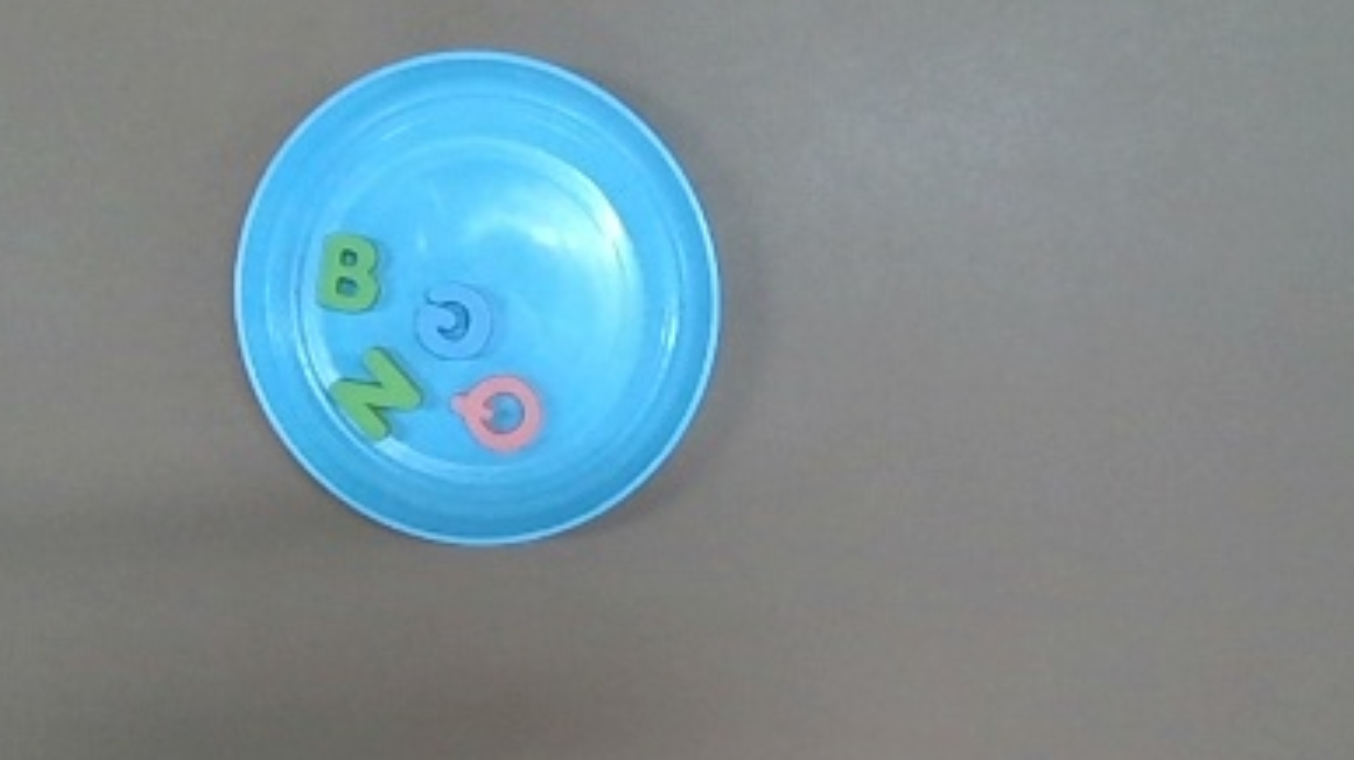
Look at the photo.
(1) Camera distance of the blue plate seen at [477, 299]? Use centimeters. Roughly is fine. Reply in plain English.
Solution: In this image, the depth of the blue plate seen at [477, 299] is roughly 57 centimeters.
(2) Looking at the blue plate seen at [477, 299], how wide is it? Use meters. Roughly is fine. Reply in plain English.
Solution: The width across the blue plate seen at [477, 299] works out to 0.20 meters.
